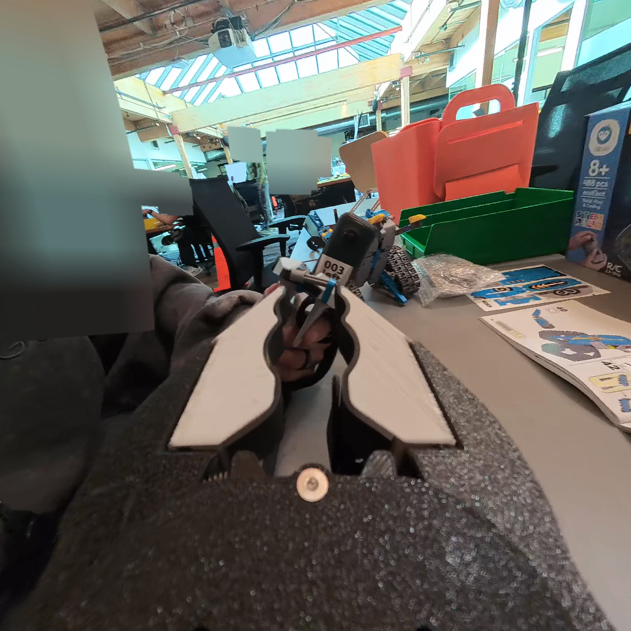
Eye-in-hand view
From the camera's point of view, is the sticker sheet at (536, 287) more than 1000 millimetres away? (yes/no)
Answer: No.
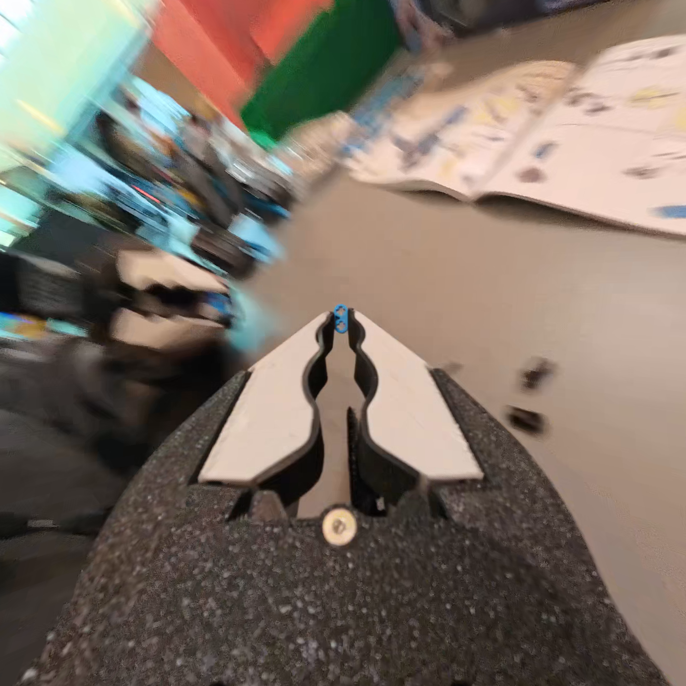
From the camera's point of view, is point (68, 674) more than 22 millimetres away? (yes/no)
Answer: Yes.
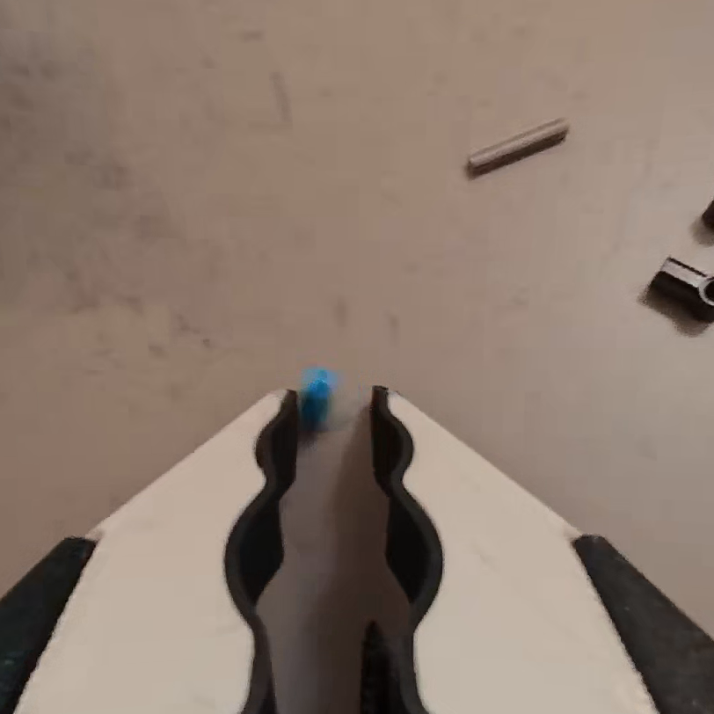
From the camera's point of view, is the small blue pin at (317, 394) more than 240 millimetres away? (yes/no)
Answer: No.
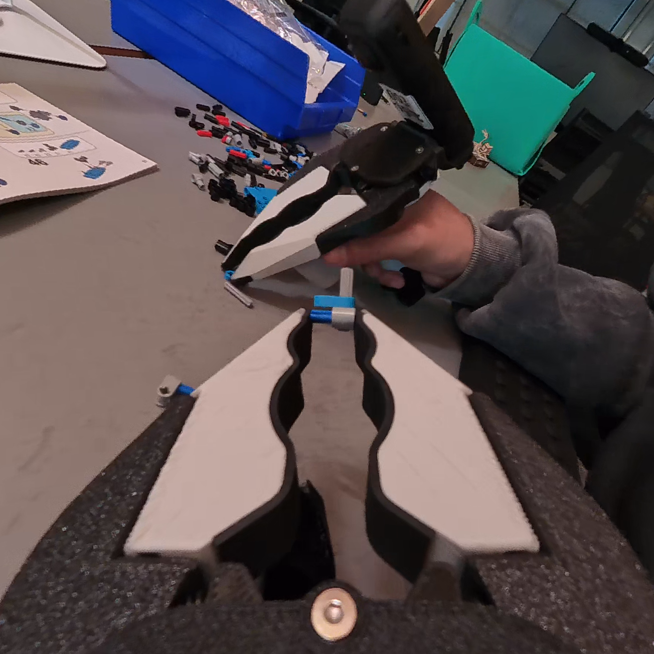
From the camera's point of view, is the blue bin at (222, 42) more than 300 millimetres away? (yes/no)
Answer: Yes.
